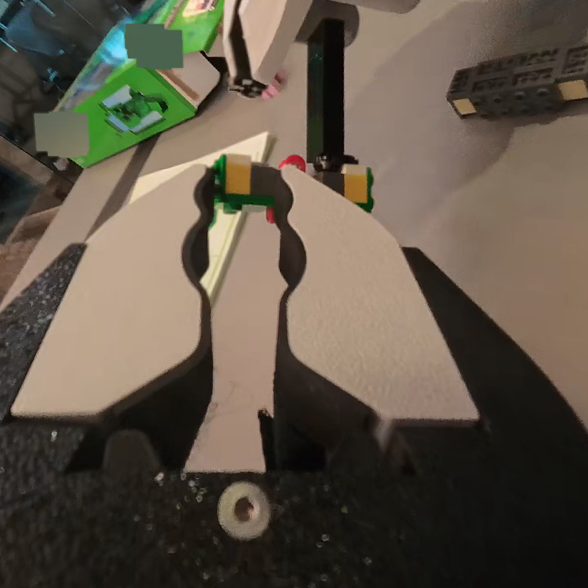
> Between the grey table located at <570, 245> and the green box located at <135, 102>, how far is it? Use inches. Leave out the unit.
15.3
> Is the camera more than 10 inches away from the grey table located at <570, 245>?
No.
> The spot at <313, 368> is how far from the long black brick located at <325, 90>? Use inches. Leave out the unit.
4.1
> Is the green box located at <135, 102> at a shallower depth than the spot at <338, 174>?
No.
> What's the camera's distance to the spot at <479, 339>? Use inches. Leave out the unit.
3.2
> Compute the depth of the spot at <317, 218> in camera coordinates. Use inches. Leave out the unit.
4.1
